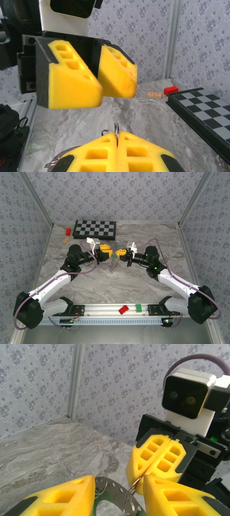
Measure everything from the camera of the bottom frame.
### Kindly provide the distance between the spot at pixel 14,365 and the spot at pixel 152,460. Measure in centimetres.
approx. 60.8 cm

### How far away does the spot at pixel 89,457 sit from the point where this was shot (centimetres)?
approx. 57.3 cm

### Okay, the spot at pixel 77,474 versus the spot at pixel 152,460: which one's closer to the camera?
the spot at pixel 152,460

